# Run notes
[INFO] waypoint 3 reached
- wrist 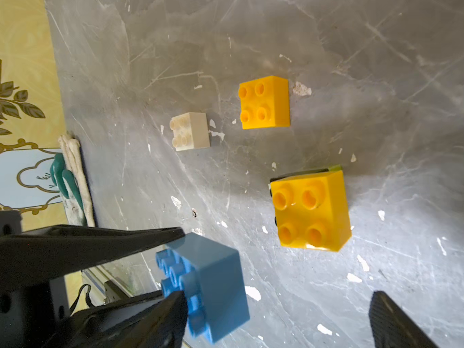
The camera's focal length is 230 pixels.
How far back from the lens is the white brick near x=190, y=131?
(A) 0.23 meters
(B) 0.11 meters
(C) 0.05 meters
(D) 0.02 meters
A
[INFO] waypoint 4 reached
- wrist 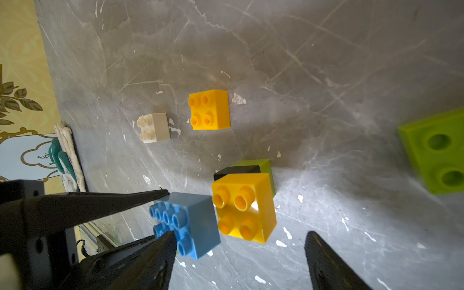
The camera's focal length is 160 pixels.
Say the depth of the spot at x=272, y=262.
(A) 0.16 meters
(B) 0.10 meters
A
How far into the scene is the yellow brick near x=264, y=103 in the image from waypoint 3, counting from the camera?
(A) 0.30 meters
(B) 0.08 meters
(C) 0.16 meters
C
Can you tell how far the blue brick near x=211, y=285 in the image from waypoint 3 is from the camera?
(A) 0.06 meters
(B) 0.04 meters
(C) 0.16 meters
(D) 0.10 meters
D
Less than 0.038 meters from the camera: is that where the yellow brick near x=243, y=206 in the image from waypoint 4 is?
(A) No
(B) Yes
A
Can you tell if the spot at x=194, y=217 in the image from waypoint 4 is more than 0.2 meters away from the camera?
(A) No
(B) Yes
A
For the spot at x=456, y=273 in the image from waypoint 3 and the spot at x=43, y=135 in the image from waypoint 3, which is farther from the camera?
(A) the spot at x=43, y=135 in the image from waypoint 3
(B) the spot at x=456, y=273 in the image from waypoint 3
A
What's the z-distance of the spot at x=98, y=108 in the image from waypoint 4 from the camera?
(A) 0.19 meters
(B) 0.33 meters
B
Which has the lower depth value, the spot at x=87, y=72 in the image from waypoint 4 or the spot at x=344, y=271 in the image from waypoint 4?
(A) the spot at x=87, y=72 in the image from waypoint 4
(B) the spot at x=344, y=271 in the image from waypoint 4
B
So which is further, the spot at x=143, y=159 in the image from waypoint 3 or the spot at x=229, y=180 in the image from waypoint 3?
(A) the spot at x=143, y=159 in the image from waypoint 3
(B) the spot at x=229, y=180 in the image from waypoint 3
A
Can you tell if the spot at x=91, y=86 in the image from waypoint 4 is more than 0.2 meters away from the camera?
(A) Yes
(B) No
A
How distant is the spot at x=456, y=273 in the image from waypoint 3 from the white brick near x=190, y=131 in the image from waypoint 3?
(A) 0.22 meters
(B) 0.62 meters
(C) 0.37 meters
A
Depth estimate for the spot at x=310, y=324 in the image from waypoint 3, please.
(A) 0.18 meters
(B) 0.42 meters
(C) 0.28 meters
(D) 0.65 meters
A
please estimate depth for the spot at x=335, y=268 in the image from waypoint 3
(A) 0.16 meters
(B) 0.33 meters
A
